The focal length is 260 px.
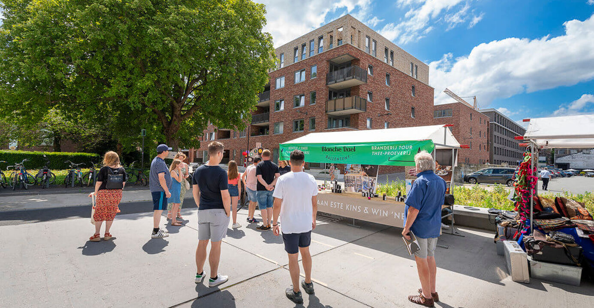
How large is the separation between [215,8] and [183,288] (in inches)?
607

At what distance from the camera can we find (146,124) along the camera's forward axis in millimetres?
15055

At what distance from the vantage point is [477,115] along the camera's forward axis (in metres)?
50.4

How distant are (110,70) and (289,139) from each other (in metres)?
19.8

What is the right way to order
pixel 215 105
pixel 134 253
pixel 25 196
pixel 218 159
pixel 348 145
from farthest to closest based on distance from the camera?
pixel 215 105 > pixel 25 196 > pixel 348 145 > pixel 134 253 > pixel 218 159

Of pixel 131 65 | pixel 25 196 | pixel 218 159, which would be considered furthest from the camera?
pixel 131 65

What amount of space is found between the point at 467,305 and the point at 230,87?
1459 centimetres

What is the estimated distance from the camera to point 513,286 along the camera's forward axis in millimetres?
3818

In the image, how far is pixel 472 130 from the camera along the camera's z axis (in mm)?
47469

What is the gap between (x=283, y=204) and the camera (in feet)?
10.8

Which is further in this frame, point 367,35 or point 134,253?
point 367,35

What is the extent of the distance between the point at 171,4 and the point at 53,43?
18.6 ft

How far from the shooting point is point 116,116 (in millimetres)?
16922

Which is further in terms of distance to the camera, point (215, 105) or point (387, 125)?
point (387, 125)

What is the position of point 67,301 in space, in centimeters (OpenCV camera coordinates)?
(-271, 174, 306)

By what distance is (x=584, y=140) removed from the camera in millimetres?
5836

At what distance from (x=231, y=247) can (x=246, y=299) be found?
2021mm

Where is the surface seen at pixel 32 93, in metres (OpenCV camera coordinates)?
(-12.68, -2.90, 12.42)

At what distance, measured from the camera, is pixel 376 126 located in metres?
28.7

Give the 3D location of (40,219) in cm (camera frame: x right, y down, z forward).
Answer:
(-680, 173, 686)

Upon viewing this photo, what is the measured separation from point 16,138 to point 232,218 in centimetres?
3063

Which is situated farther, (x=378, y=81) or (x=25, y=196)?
(x=378, y=81)

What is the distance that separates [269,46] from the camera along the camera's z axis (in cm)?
1812
